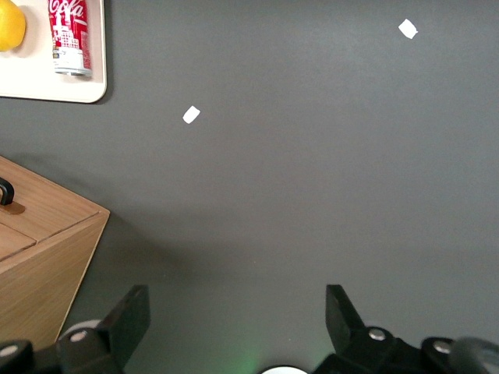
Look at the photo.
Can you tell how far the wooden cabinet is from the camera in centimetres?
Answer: 41.7
